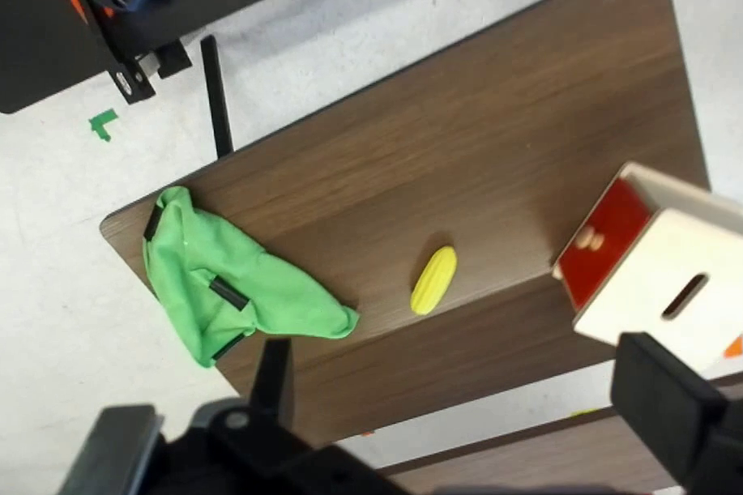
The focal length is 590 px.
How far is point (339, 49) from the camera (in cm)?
118.8
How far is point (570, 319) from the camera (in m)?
0.68
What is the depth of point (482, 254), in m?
0.65
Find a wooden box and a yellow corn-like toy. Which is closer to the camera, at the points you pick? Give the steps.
Wooden box: at (698, 279), depth ≈ 51.5 cm
Yellow corn-like toy: at (434, 281), depth ≈ 65.0 cm
Compare the depths: 51.5 < 65.0
Closer: wooden box
